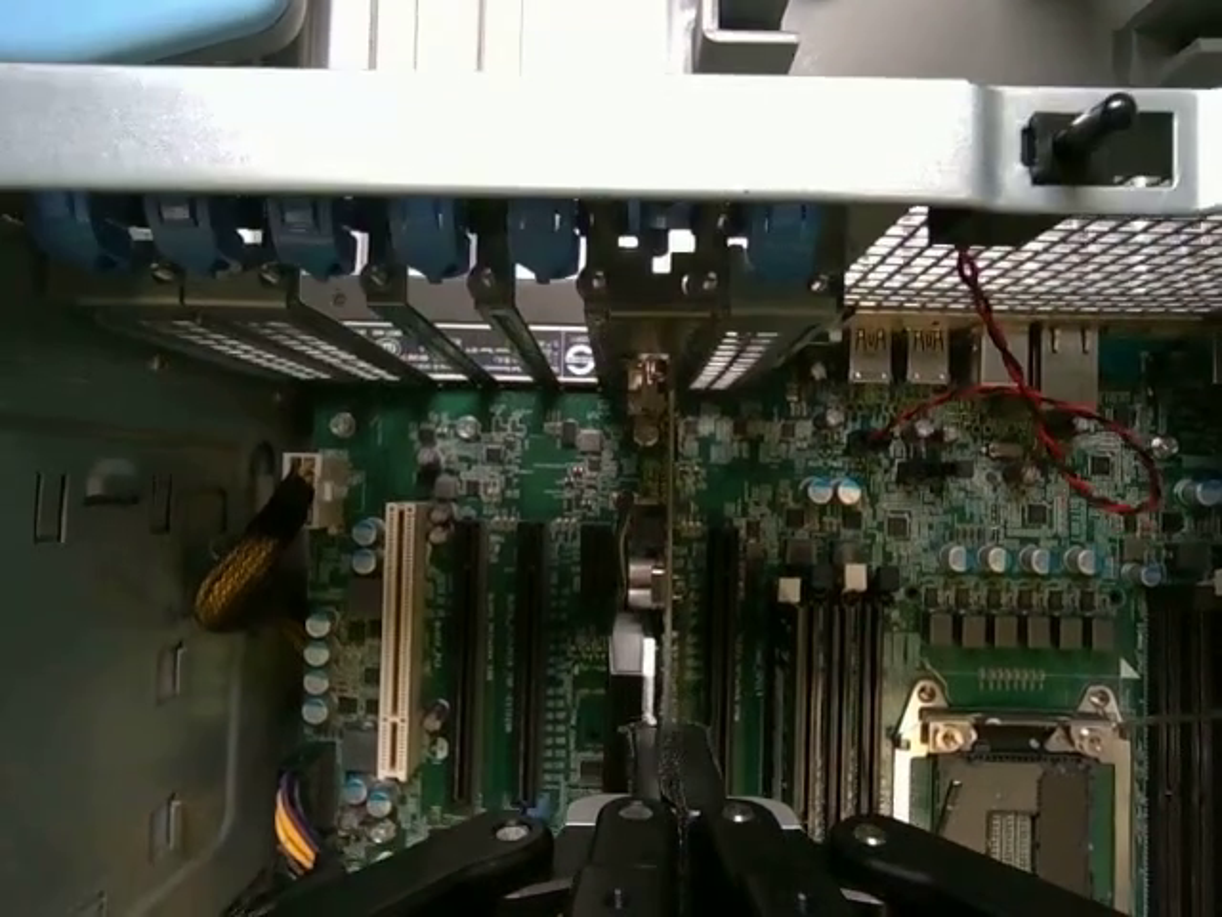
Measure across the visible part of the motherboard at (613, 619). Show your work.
Actual span: about 27.7 cm
Edges: (309, 617), (1166, 624)
Apparent span = sqrt((1166 - 309)^2 + (624 - 617)^2) = 857 px
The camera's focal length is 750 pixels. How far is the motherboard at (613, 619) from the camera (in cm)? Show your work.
Depth = focal length * actual span / apparent span = 750 * 27.7 / 857 = 24.2 cm
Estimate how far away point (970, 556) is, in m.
0.238
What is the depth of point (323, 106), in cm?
9.8
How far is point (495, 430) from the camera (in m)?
0.249
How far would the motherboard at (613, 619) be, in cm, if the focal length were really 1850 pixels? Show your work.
Depth = focal length * actual span / apparent span = 1850 * 27.7 / 857 = 59.8 cm
